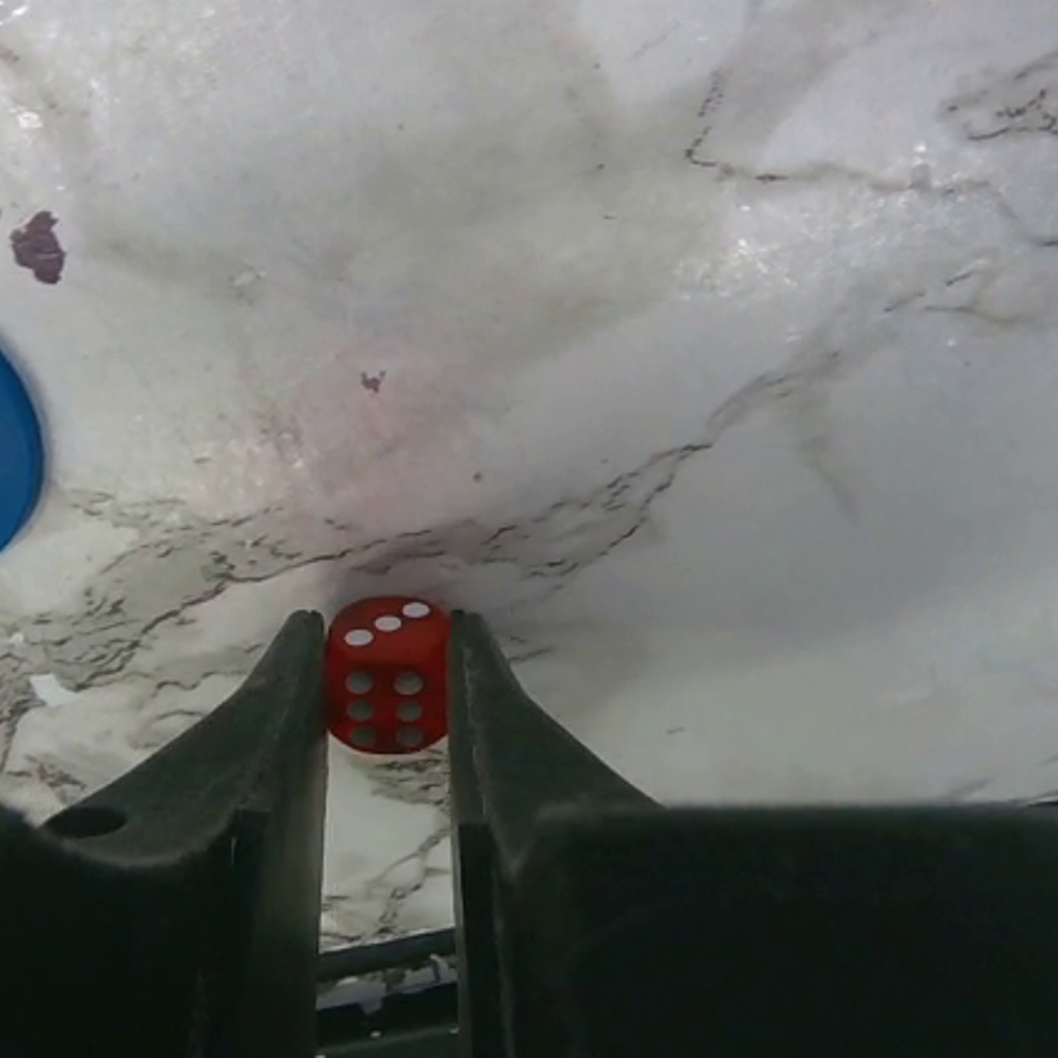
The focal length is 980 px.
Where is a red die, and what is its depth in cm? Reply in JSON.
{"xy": [389, 641], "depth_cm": 14.3}
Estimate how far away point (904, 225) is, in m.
0.126
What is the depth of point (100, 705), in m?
0.169
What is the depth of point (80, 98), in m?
0.127
